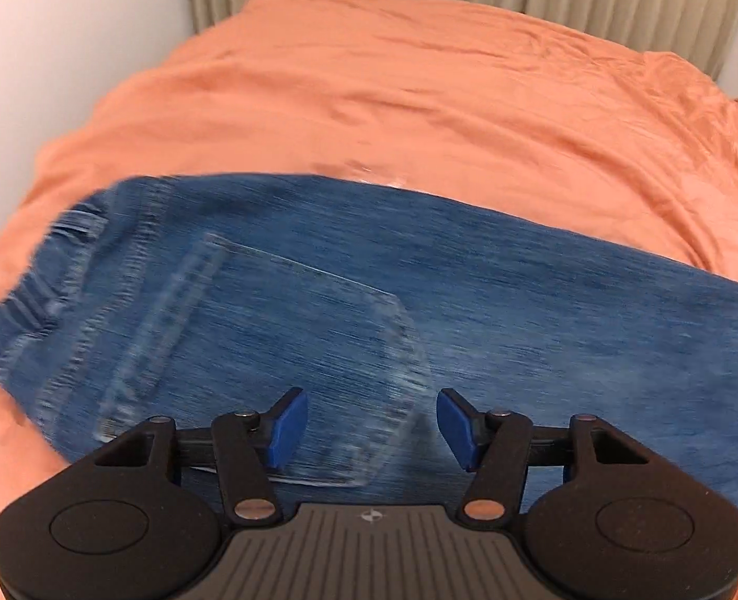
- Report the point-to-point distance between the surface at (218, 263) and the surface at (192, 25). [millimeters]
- 1564 mm
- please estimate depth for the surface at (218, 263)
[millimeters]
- 197 mm
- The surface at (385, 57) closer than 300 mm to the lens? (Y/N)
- N
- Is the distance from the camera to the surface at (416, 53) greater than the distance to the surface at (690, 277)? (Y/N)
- Y
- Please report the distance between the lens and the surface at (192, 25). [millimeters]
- 1151 mm
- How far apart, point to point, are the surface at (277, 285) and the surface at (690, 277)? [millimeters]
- 330 mm
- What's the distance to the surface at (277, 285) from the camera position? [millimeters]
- 185 mm
